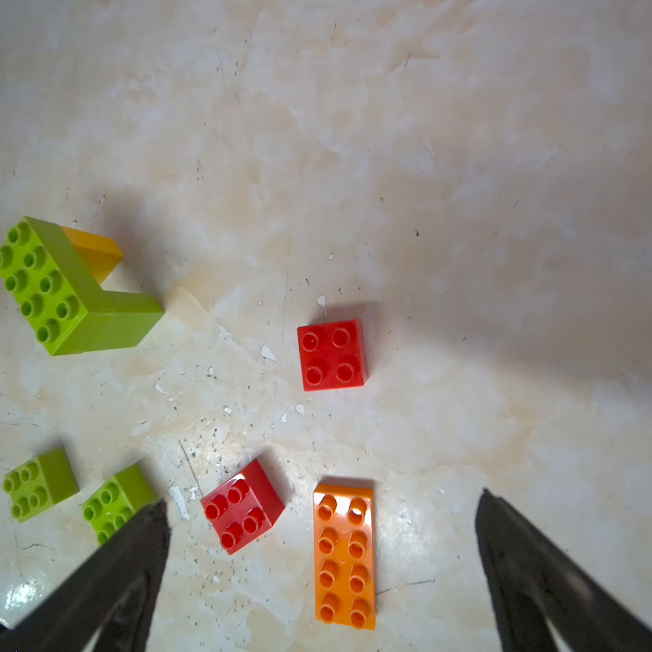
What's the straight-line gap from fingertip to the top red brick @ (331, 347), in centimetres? Approx. 9.8 cm
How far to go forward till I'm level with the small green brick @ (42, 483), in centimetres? Approx. 9.9 cm
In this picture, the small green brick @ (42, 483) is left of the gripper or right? Left
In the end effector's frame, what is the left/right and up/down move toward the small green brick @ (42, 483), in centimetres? Left 18.0 cm, then down 10.7 cm
